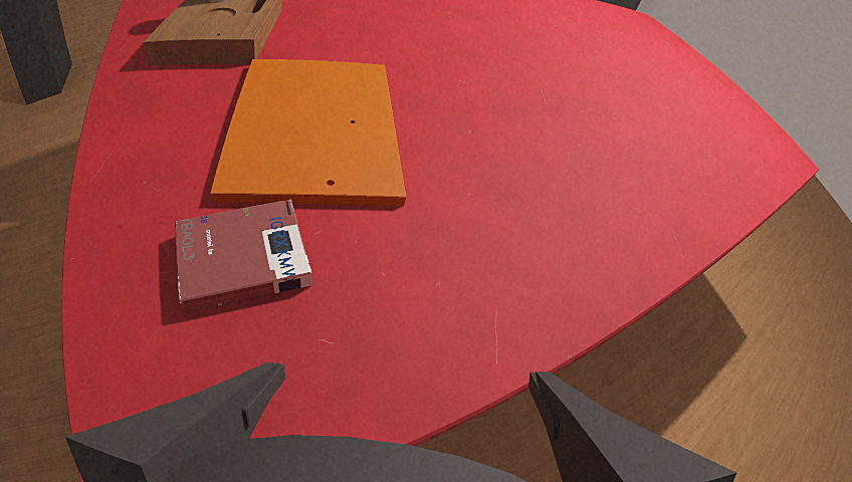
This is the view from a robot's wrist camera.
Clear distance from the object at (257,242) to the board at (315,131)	0.3 inches
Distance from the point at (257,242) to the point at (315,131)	4.7 inches
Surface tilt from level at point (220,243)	0°
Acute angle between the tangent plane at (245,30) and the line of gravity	90°
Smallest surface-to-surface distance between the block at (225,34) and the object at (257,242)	8.4 inches
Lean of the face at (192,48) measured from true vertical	0°
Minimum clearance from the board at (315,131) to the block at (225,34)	0.2 inches
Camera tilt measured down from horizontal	50°
